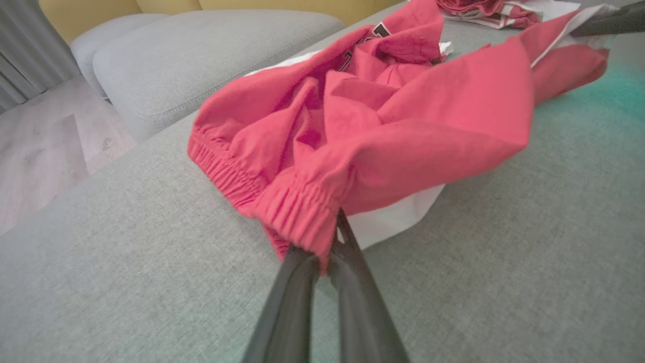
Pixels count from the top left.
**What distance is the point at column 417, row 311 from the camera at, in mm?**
112 millimeters

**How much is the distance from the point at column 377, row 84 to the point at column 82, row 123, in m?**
1.949 meters

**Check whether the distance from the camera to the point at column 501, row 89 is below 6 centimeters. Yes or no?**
no

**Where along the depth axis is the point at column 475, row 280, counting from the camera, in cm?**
11.7 centimeters

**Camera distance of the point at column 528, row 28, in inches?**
6.6 inches

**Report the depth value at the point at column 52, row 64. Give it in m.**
2.228 meters

